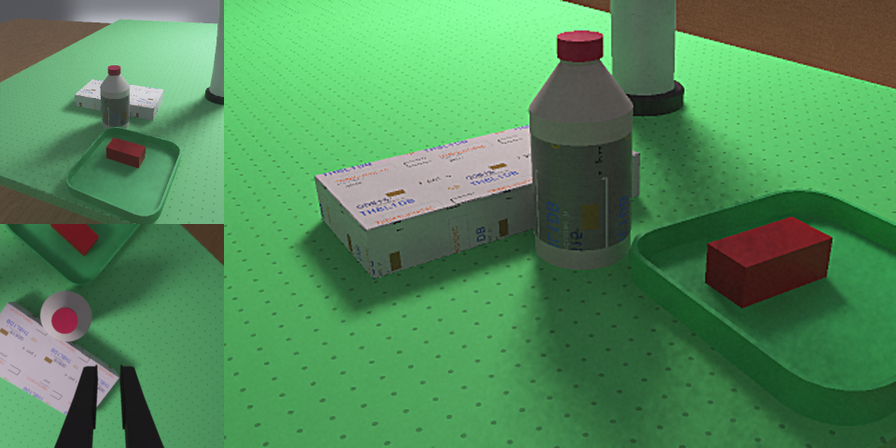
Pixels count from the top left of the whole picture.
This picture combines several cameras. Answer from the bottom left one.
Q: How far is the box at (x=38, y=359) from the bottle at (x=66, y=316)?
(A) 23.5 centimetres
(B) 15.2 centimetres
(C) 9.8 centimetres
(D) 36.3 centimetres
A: B
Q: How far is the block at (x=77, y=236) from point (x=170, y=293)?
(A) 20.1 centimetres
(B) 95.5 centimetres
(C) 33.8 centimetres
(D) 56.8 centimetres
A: A
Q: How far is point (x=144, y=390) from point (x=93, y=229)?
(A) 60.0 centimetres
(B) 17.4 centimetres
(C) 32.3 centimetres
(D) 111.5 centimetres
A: C
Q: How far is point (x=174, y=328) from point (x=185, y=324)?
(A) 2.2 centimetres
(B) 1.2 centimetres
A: A
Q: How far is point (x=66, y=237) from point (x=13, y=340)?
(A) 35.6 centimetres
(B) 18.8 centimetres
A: B
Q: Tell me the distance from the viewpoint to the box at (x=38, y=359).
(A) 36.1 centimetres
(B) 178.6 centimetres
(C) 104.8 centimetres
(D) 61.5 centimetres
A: A
